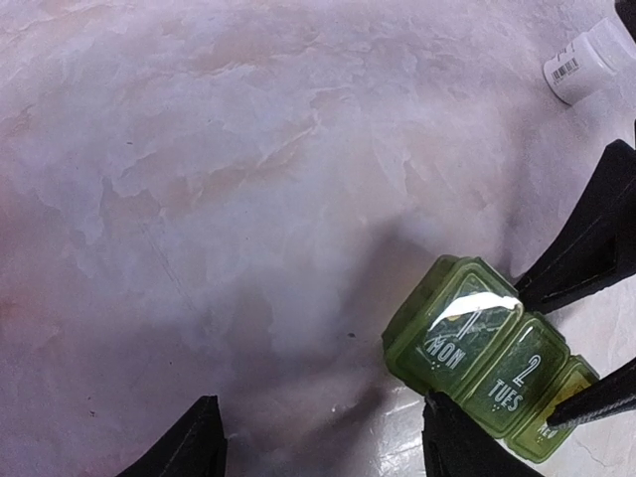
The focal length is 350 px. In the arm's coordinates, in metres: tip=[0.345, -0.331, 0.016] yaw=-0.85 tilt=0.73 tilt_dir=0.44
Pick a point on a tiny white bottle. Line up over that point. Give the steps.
Tiny white bottle: at (581, 69)
Going straight down, the gripper lands at: (315, 405)
Error right in the picture ≈ 0.150 m
Error up in the picture ≈ 0.151 m
Picture right, in the arm's axes = (cos(yaw), sin(yaw)) = (cos(-0.85), sin(-0.85)) = (0.660, -0.751)
Picture up, in the arm's axes = (-sin(yaw), cos(yaw)) = (0.751, 0.660)
Move = error right · picture right + error up · picture up = 0.150 · (0.660, -0.751) + 0.151 · (0.751, 0.660) = (0.212, -0.013) m
Goal = tip + move = (0.345, -0.331) + (0.212, -0.013) = (0.557, -0.344) m
Distance to move = √(0.212² + (-0.013)²) = 0.212 m
Already lined up (within 0.02 m)? 0.212 ≥ 0.02, so no
